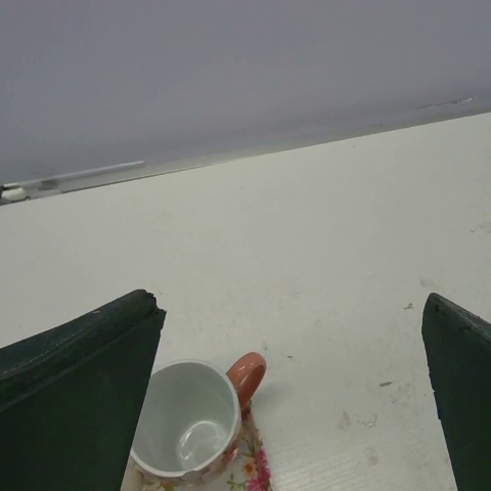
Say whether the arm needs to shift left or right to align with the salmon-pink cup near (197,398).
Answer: left
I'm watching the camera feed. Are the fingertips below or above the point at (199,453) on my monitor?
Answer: above
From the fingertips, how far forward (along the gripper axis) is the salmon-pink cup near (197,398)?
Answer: around 5.4 cm
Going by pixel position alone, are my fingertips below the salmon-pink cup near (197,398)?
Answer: no
